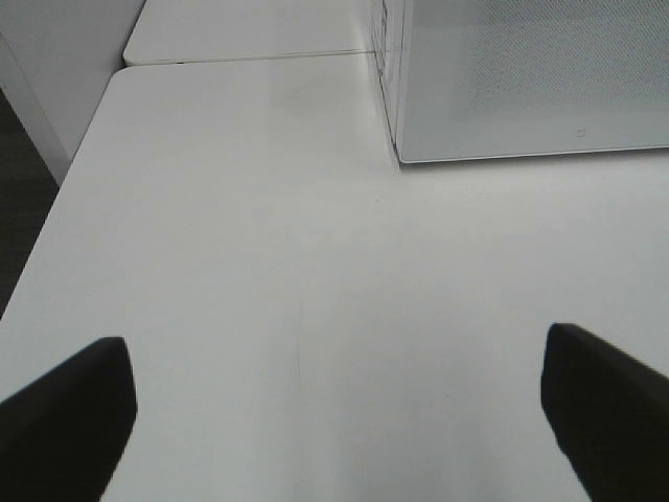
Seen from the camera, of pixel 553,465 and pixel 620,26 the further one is pixel 620,26.
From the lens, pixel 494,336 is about 40.8 centimetres away.
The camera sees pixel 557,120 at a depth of 49.9 centimetres.
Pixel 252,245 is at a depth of 48.2 centimetres.
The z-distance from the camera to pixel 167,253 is 47.9 centimetres.
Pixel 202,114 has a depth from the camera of 62.6 centimetres.
